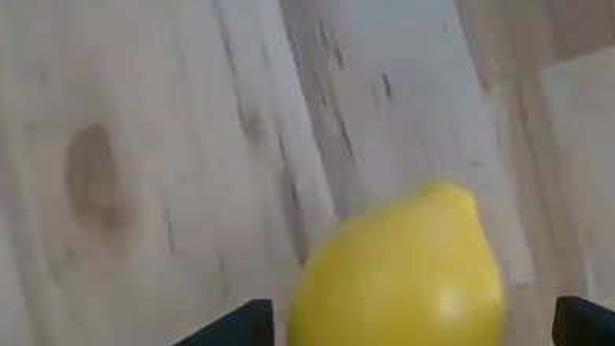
claw tip to the lemon at [397, 323] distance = 0.6 inches
